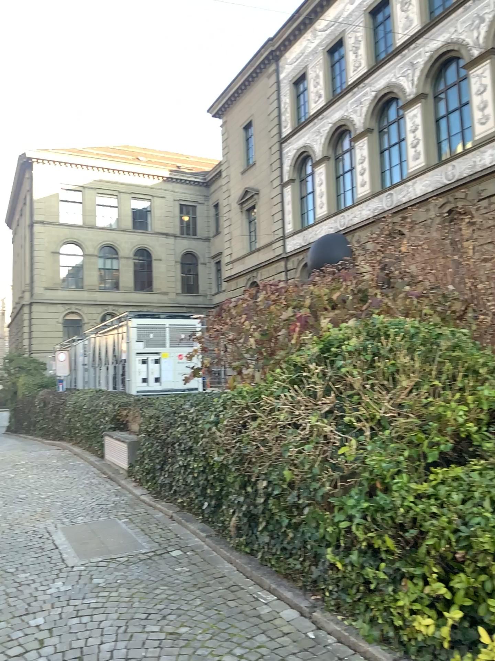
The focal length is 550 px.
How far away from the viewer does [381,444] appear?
354 cm

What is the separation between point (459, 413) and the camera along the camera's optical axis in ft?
11.0

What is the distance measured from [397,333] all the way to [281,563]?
195 centimetres

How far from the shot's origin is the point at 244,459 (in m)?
4.97

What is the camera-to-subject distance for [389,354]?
400cm

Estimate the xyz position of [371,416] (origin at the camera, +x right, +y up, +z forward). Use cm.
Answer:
(87, -64, 381)

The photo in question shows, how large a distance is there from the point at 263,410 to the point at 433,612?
7.11ft

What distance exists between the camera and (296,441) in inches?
166

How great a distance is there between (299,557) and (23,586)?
7.13ft

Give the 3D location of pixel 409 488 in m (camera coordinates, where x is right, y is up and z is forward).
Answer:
(0.96, -0.96, 3.21)

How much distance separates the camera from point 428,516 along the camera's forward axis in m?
3.02

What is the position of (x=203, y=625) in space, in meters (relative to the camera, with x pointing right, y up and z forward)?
(-0.28, -1.95, 3.56)

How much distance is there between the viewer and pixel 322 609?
11.8 ft

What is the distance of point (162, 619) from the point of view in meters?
3.64

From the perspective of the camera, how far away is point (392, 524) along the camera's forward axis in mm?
3195
